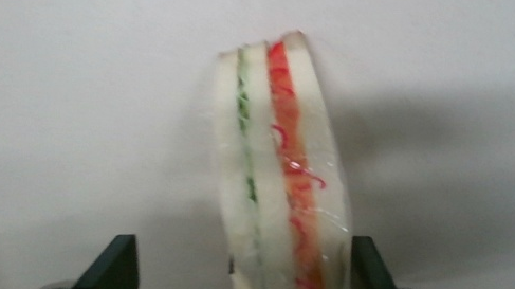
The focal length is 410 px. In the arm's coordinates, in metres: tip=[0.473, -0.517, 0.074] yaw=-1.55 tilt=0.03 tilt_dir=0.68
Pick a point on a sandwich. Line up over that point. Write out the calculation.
Sandwich: at (280, 203)
Where the gripper would land: (247, 246)
Offset right in the picture ~ 0.013 m
Offset up in the picture ~ 0.021 m
Picture right, in the arm's axes = (cos(yaw), sin(yaw)) = (cos(-1.55), sin(-1.55)) = (0.021, -1.000)
Picture up, in the arm's axes = (-sin(yaw), cos(yaw)) = (1.000, 0.021)
Move = offset right * picture right + offset up * picture up = 0.013 * (0.021, -1.000) + 0.021 * (1.000, 0.021) = (0.021, -0.013) m
Target = tip + move = (0.473, -0.517) + (0.021, -0.013) = (0.494, -0.530) m
Length of the move = sqrt(0.021**2 + (-0.013)**2) = 0.025 m
Lined up before moving (within 0.02 m)? 0.025 >= 0.02, so no
